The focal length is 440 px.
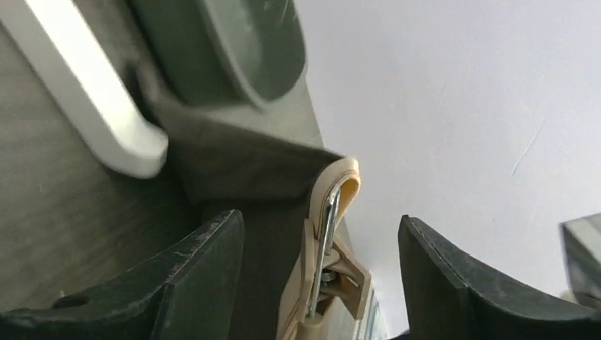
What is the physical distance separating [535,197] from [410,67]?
32.1 centimetres

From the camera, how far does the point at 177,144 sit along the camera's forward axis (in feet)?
0.902

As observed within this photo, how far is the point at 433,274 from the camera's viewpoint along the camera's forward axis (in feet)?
0.316

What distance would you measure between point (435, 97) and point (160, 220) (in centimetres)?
59.2

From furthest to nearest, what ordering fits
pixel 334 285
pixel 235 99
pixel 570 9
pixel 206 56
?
pixel 570 9 > pixel 235 99 > pixel 206 56 > pixel 334 285

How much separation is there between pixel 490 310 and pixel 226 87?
27.3cm

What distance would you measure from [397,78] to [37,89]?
24.86 inches

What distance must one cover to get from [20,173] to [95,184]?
0.143 ft

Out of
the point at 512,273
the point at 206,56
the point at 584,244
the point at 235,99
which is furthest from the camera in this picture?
the point at 512,273

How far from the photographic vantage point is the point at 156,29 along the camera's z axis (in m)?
0.304

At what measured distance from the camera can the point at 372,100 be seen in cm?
77.9

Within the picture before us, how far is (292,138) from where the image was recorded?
60.0cm

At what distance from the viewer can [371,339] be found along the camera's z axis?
2.471ft

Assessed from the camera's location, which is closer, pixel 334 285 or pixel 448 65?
pixel 334 285

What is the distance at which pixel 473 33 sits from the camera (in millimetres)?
715

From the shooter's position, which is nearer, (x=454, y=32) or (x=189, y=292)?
(x=189, y=292)

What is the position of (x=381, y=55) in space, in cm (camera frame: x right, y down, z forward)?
(14.3, -20.1, 75.9)

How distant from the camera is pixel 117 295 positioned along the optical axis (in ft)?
0.256

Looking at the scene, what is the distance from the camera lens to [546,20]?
0.684 meters

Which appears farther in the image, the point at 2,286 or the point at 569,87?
the point at 569,87

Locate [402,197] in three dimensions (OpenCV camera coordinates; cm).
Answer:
(19.2, 5.2, 80.9)

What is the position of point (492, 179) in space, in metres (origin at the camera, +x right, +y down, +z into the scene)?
(0.346, 0.017, 0.761)

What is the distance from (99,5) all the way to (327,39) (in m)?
0.541
